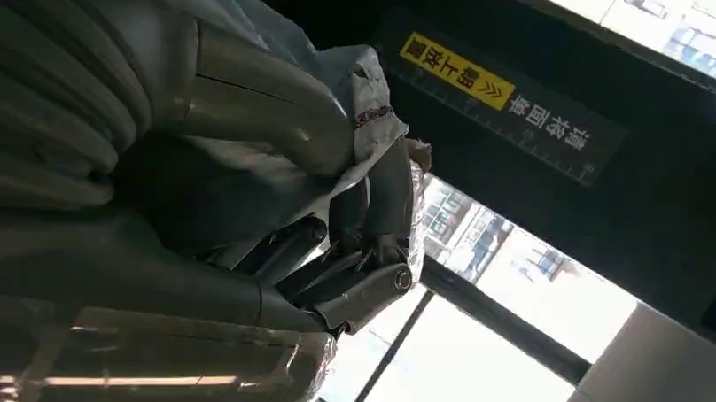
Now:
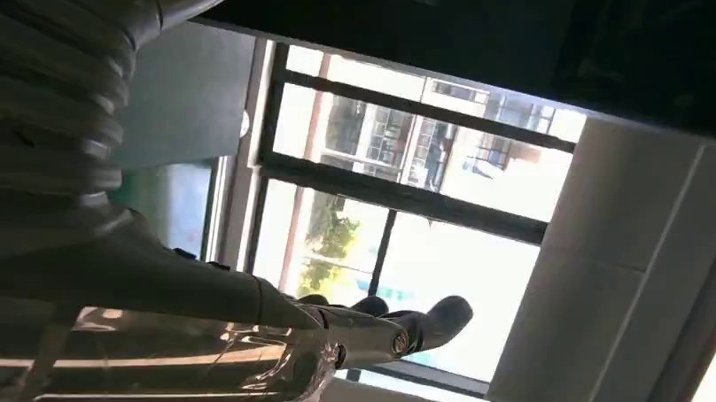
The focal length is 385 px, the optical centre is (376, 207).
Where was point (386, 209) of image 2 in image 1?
[424, 288]
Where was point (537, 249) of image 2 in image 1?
[571, 387]
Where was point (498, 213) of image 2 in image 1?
[539, 334]
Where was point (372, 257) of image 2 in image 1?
[395, 332]
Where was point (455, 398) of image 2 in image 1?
out of view
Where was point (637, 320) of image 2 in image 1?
out of view
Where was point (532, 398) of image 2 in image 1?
out of view
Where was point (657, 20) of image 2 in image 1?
out of view
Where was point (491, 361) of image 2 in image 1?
out of view
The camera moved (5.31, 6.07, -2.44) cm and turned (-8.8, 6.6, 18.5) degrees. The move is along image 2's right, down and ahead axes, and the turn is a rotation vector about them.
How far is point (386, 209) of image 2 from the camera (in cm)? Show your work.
Same point in image 1: (424, 288)
Lens distortion: small
With the camera's turn undone = (424, 288) rotated by (8.8, -6.6, -18.5) degrees = (393, 216)
Disparity in x = 393 - 386 = 7 px, too small to triangulate
Depth ≈ 276.9 cm
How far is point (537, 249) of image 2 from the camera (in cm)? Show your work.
Same point in image 1: (571, 387)
Lens distortion: small
With the camera's turn undone = (571, 387) rotated by (8.8, -6.6, -18.5) degrees = (544, 257)
Disparity in y = 257 - 249 = 8 px, too small to triangulate
Depth ≈ 269.9 cm
